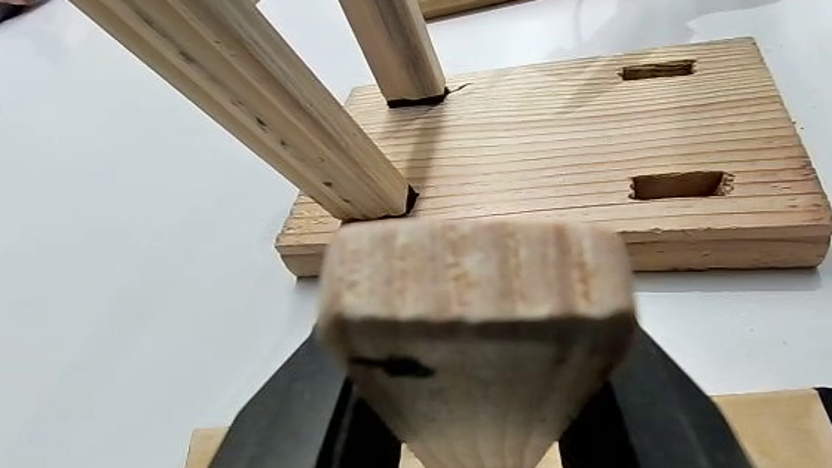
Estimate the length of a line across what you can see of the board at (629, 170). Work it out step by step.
Actual size: about 16.3 cm
Edge pixels: (419, 198), (804, 148)
Size in pixels = sqrt((804 - 419)^2 + (198 - 148)^2) = 388 px
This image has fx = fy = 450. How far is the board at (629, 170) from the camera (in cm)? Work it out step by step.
Distance from the camera = focal length * actual size / size in pixels = 450 * 16.3 / 388 = 18.9 cm
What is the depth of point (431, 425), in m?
0.07
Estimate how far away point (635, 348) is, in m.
0.07
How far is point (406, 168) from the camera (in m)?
0.23
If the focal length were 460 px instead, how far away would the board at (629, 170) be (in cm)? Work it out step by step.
Distance from the camera = focal length * actual size / size in pixels = 460 * 16.3 / 388 = 19.3 cm
